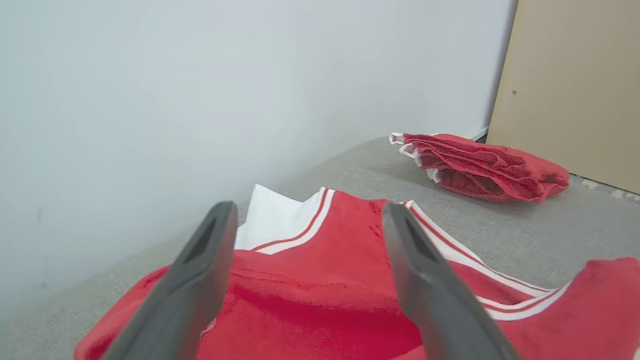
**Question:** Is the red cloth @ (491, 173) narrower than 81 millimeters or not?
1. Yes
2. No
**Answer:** 1.

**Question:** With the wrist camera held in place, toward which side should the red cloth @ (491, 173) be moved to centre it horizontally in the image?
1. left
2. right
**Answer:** 1.

